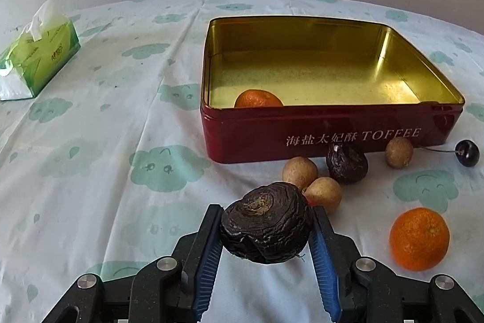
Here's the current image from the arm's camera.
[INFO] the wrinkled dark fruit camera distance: 4 inches.
